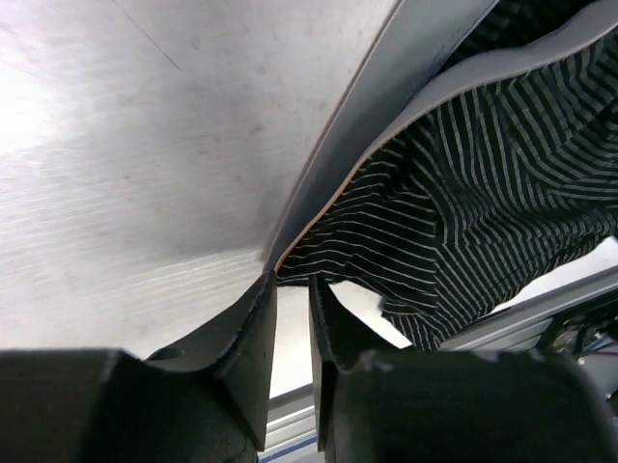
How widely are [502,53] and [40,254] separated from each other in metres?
0.18

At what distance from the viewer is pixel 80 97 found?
10.4 centimetres

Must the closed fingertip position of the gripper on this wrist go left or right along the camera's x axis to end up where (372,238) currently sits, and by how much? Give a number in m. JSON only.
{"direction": "right", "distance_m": 0.037}

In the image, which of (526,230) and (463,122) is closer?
(463,122)

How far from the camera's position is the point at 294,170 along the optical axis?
14.5cm

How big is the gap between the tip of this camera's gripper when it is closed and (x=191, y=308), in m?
0.05

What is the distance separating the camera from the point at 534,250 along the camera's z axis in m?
0.23

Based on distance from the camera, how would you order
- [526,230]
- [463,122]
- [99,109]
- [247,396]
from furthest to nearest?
1. [526,230]
2. [463,122]
3. [99,109]
4. [247,396]

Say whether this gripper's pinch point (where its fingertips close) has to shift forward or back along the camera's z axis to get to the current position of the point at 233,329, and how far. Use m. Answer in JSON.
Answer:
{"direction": "back", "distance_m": 0.060}

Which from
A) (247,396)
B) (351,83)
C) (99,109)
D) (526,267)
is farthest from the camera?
(526,267)

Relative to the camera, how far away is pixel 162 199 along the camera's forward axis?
0.435 ft

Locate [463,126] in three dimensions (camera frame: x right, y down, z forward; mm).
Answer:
(67, -46, 160)

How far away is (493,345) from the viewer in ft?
1.15

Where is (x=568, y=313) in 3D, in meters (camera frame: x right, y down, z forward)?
(0.247, 0.074, 0.355)

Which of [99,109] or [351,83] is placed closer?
[99,109]

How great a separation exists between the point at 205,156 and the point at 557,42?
0.446ft

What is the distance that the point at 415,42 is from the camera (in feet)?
0.42

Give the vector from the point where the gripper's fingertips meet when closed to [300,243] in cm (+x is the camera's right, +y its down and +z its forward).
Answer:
(0.2, -1.4, 1.8)

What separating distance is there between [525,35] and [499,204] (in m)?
0.09

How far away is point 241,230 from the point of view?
154mm

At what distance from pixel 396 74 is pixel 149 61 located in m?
0.08

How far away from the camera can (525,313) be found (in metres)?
0.33

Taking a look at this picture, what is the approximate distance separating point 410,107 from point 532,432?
12.8cm

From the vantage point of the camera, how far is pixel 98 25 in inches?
3.76

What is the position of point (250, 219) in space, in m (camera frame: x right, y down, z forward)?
(-0.023, -0.007, 0.152)

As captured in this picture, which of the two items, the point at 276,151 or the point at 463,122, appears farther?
the point at 463,122

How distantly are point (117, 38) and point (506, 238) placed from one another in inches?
8.20
